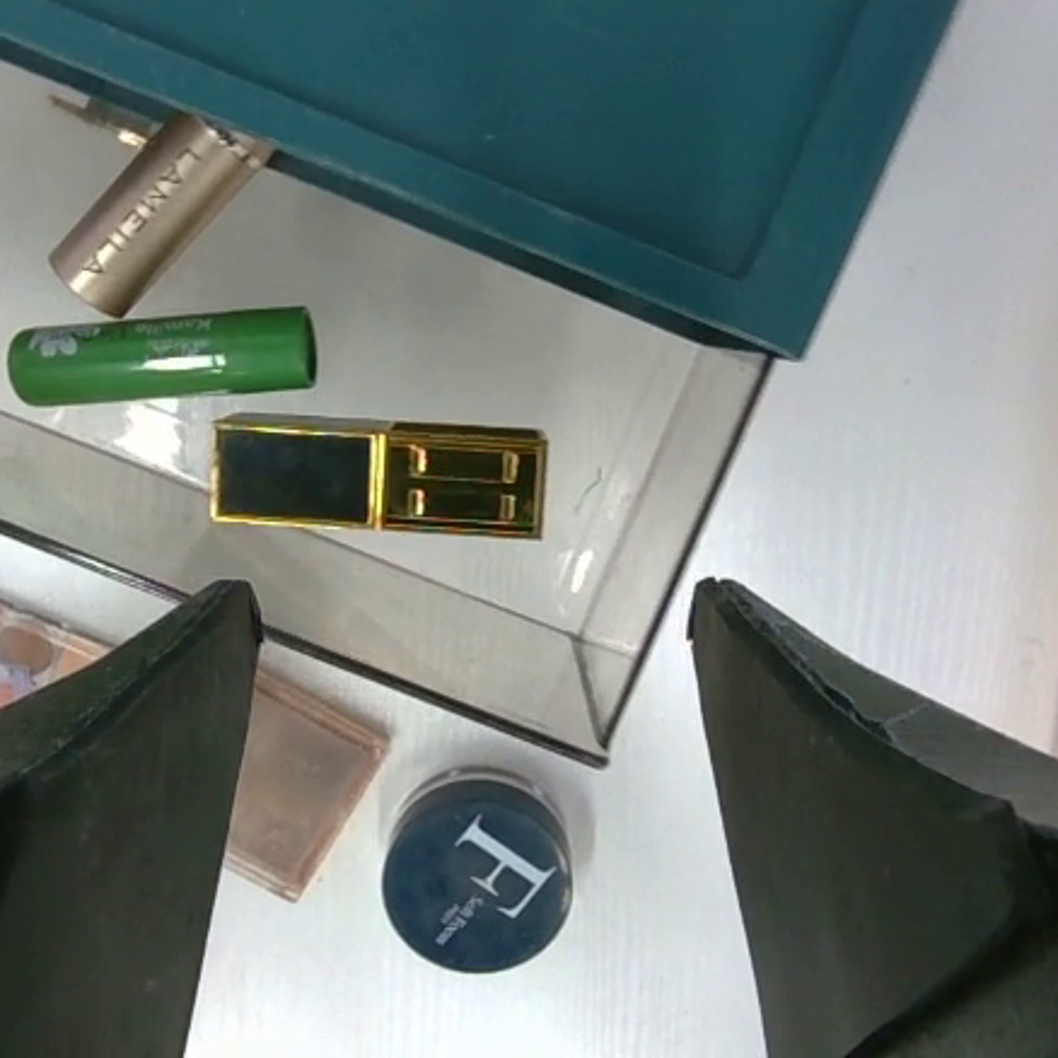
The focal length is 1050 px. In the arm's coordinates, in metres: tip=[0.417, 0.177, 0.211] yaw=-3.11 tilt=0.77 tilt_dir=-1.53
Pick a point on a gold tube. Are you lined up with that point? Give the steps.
Gold tube: pixel (153, 213)
Going straight down, the gripper lands at: (481, 510)
Offset right in the image: about -0.072 m
Offset up in the image: about 0.066 m
Image right, in the arm's axes = (cos(yaw), sin(yaw)) = (cos(-3.11), sin(-3.11)) = (-1.000, -0.032)
Image up, in the arm's axes = (-sin(yaw), cos(yaw)) = (0.032, -1.000)
Move = offset right * image right + offset up * image up = -0.072 * (-1.000, -0.032) + 0.066 * (0.032, -1.000) = (0.074, -0.064) m
Target = tip + move = (0.417, 0.177) + (0.074, -0.064) = (0.491, 0.113) m
Distance to move = sqrt(0.074^2 + (-0.064)^2) = 0.098 m
Lined up (within 0.02 m)? 0.098 >= 0.02, so no
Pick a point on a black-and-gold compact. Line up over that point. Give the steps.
Black-and-gold compact: pixel (378, 474)
Going straight down, the gripper lands at: (481, 510)
Offset right in the image: about -0.023 m
Offset up in the image: about 0.009 m
Image right, in the arm's axes = (cos(yaw), sin(yaw)) = (cos(-3.11), sin(-3.11)) = (-1.000, -0.032)
Image up, in the arm's axes = (-sin(yaw), cos(yaw)) = (0.032, -1.000)
Move = offset right * image right + offset up * image up = -0.023 * (-1.000, -0.032) + 0.009 * (0.032, -1.000) = (0.023, -0.008) m
Target = tip + move = (0.417, 0.177) + (0.023, -0.008) = (0.440, 0.169) m
Distance to move = sqrt(0.023^2 + (-0.008)^2) = 0.024 m
Already lined up (within 0.02 m)? 0.024 >= 0.02, so no
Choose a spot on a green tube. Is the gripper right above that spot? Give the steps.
Green tube: pixel (160, 356)
Going straight down, the gripper lands at: (481, 510)
Offset right in the image: about -0.071 m
Offset up in the image: about 0.035 m
Image right, in the arm's axes = (cos(yaw), sin(yaw)) = (cos(-3.11), sin(-3.11)) = (-1.000, -0.032)
Image up, in the arm's axes = (-sin(yaw), cos(yaw)) = (0.032, -1.000)
Move = offset right * image right + offset up * image up = -0.071 * (-1.000, -0.032) + 0.035 * (0.032, -1.000) = (0.072, -0.033) m
Target = tip + move = (0.417, 0.177) + (0.072, -0.033) = (0.489, 0.144) m
Distance to move = sqrt(0.072^2 + (-0.033)^2) = 0.079 m
Lined up (within 0.02 m)? 0.079 >= 0.02, so no
